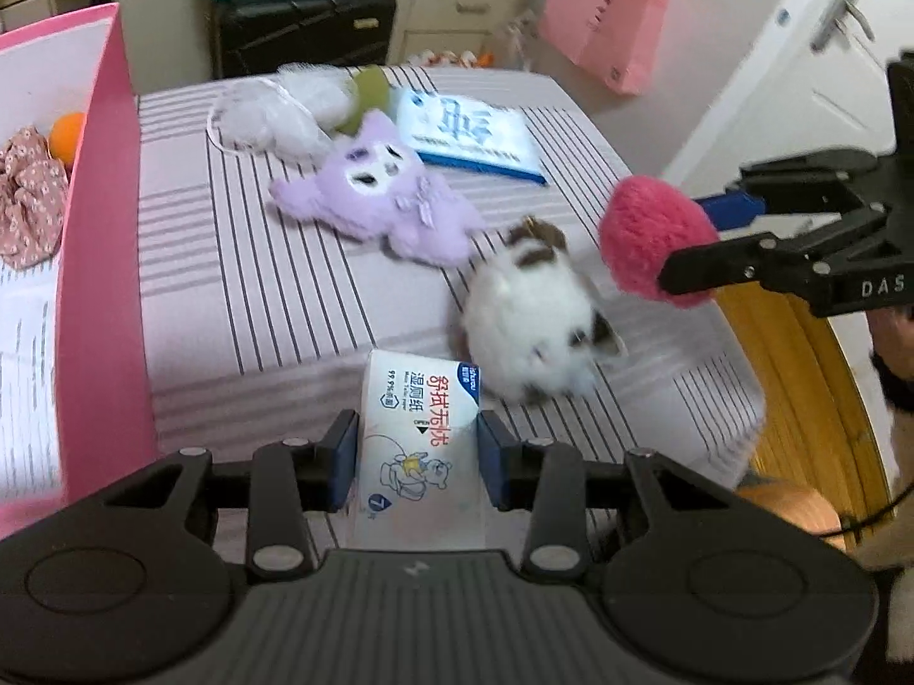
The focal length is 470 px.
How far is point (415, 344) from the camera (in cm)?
25.6
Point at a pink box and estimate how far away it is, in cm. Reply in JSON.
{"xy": [98, 250], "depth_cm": 16.1}
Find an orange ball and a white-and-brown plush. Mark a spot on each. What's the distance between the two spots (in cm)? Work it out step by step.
Orange ball: at (68, 133), depth ≈ 23.3 cm
White-and-brown plush: at (535, 326), depth ≈ 20.1 cm
Difference across the image ≈ 30.6 cm
Depth difference = 23.3 − 20.1 = 3.2 cm
Total distance = √(difference across the image² + depth difference²) = √(30.6² + 3.2²) = 30.8 cm
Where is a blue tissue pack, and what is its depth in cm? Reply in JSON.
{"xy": [465, 133], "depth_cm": 33.7}
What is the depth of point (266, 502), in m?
0.077
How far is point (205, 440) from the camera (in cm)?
20.5
